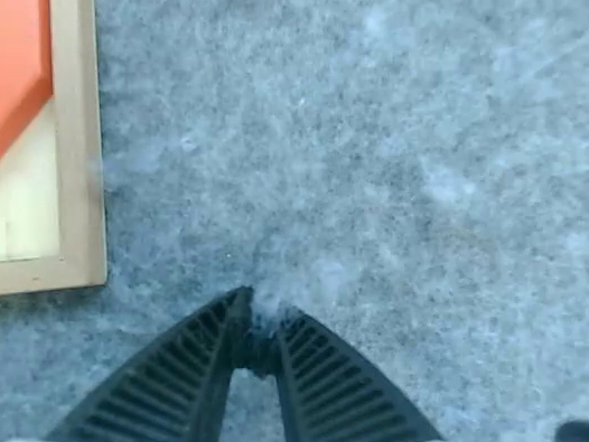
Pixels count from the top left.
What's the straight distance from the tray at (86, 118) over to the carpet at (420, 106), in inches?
Around 4 in.
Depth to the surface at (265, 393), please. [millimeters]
The camera is 136 mm from the surface at (265, 393).
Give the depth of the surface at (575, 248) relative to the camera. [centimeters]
Somewhere near 13 cm.
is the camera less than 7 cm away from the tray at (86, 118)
No.
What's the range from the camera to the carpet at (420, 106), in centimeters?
The camera is 14 cm from the carpet at (420, 106).
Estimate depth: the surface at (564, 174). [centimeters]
Somewhere near 13 cm.
